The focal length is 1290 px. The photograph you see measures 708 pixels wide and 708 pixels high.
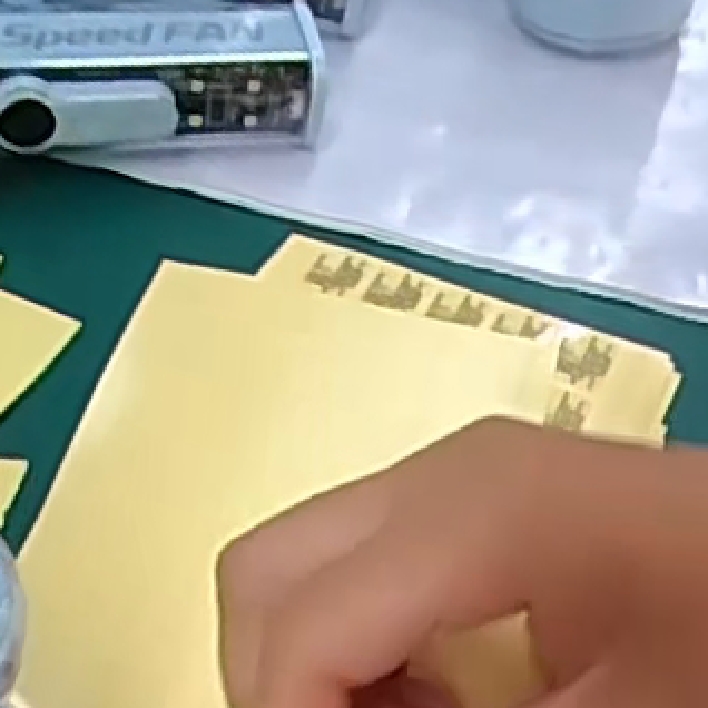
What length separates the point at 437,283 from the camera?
34.6cm

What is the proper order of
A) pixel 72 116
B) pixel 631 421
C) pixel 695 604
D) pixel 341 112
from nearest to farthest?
pixel 695 604 < pixel 631 421 < pixel 72 116 < pixel 341 112

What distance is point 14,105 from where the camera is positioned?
0.347 meters

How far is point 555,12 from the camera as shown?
0.411 meters

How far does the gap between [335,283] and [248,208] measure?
0.041 m

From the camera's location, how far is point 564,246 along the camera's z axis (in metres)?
0.360

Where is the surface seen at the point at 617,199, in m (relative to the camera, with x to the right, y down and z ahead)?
(0.073, -0.043, 0.377)

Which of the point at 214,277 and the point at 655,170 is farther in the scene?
the point at 655,170

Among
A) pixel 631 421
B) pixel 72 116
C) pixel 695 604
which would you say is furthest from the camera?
pixel 72 116

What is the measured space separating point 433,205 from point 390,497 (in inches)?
6.40

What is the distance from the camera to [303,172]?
0.377 meters

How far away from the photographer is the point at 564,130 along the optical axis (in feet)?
1.292

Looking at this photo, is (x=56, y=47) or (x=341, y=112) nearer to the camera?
(x=56, y=47)

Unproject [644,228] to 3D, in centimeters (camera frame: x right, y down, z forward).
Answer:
(7.9, -3.4, 36.8)

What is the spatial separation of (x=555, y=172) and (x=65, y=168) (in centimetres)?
14.0

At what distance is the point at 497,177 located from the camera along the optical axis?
380 millimetres

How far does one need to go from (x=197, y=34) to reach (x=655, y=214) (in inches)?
5.41

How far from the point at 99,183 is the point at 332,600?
0.204 m

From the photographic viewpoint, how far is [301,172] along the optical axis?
1.236 ft

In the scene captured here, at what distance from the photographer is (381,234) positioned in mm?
362

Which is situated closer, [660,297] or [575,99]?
[660,297]

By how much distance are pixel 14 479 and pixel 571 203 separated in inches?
6.83

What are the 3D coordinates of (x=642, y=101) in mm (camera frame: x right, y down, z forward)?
(86, -75, 405)
